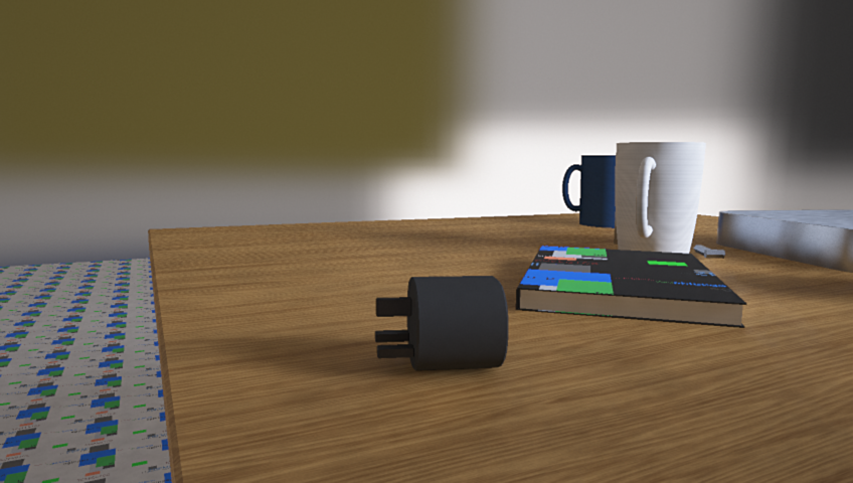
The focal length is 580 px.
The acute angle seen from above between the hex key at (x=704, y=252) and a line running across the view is 83 degrees.
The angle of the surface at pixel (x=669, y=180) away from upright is 3 degrees.
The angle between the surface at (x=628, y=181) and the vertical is 3 degrees.
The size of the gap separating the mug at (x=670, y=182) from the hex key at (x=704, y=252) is 1.1 cm.
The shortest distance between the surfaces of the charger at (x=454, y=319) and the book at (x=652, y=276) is 8.0 cm.
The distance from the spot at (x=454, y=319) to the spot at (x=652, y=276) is 22.0 cm.
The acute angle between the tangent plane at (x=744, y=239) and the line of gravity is 0 degrees.
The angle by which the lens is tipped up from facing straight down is 82 degrees.
